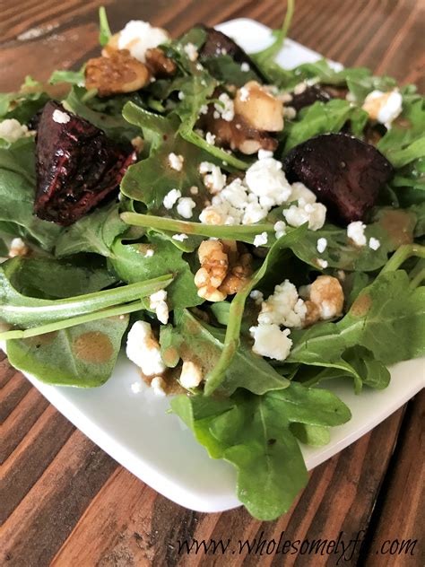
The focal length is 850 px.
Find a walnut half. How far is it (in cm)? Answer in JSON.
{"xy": [116, 74], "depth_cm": 29.0}
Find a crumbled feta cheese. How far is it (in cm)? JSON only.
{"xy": [144, 349], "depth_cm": 23.8}
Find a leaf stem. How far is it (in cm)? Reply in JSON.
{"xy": [199, 227], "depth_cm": 24.4}
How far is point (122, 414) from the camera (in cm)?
23.1
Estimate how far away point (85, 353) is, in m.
0.238
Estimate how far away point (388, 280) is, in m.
0.249
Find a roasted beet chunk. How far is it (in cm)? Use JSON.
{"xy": [73, 166], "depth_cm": 25.5}
